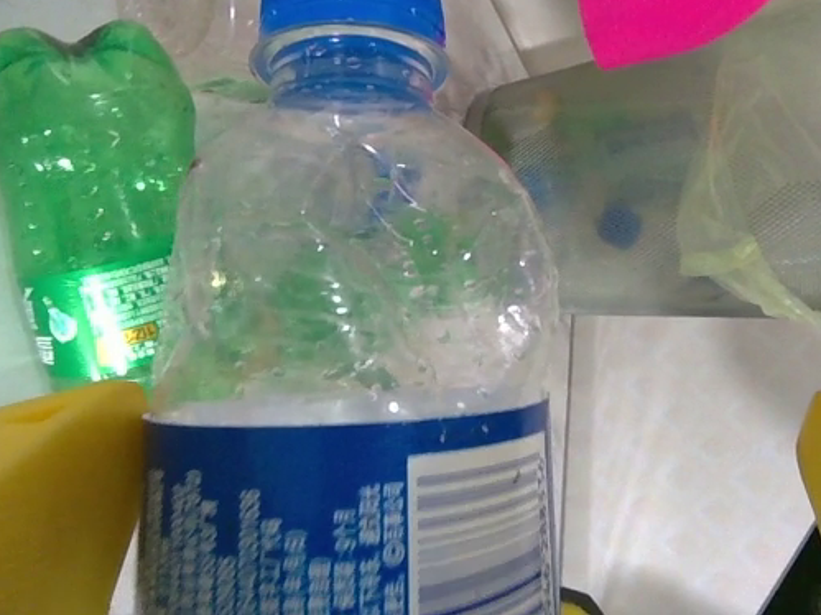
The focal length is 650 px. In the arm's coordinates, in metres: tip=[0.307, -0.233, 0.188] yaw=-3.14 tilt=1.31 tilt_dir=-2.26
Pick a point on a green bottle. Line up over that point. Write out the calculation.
Green bottle: pixel (74, 130)
Going straight down, the gripper lands at: (476, 419)
Gap right in the image ~ 0.013 m (as if seen from straight overhead; perspective puts the point's pixel left of the landing spot)
Gap up in the image ~ 0.077 m
Image right, in the arm's axes = (cos(yaw), sin(yaw)) = (cos(-3.14), sin(-3.14)) = (-1.000, -0.002)
Image up, in the arm's axes = (-sin(yaw), cos(yaw)) = (0.002, -1.000)
Move = gap right * image right + gap up * image up = 0.013 * (-1.000, -0.002) + 0.077 * (0.002, -1.000) = (-0.013, -0.077) m
Goal = tip + move = (0.307, -0.233) + (-0.013, -0.077) = (0.294, -0.310) m
Length of the move = sqrt((-0.013)**2 + (-0.077)**2) = 0.078 m
Already lined up (within 0.02 m)? 0.078 >= 0.02, so no
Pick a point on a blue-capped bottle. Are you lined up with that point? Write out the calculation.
Blue-capped bottle: pixel (349, 420)
Going straight down, the gripper lands at: (476, 419)
Gap right in the image ~ -0.025 m
Gap up in the image ~ -0.001 m
Image right, in the arm's axes = (cos(yaw), sin(yaw)) = (cos(-3.14), sin(-3.14)) = (-1.000, -0.002)
Image up, in the arm's axes = (-sin(yaw), cos(yaw)) = (0.002, -1.000)
Move = gap right * image right + gap up * image up = -0.025 * (-1.000, -0.002) + (-0.001) * (0.002, -1.000) = (0.025, 0.001) m
Goal = tip + move = (0.307, -0.233) + (0.025, 0.001) = (0.332, -0.232) m
Length of the move = sqrt(0.025**2 + 0.001**2) = 0.025 m
Lined up (within 0.02 m)? 0.025 >= 0.02, so no
